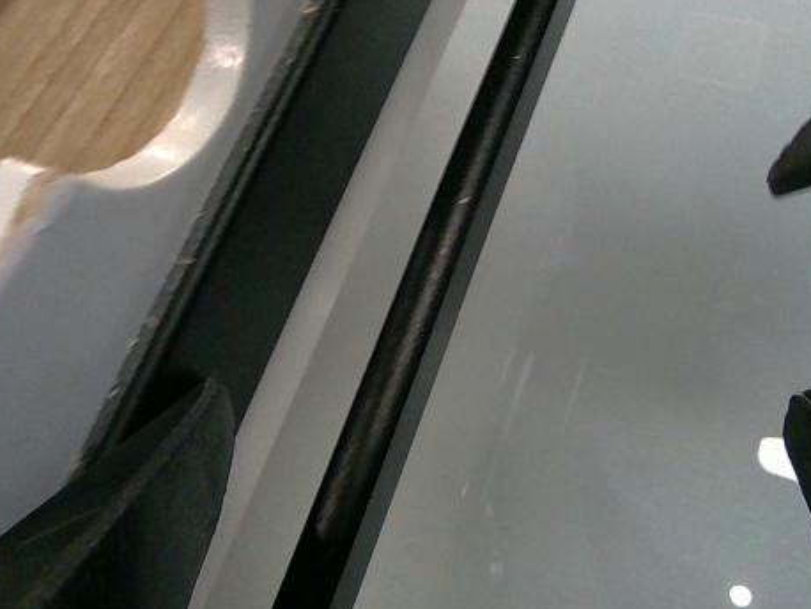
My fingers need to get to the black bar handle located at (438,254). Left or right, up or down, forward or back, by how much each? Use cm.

left 0.9; up 2.1; forward 0.8

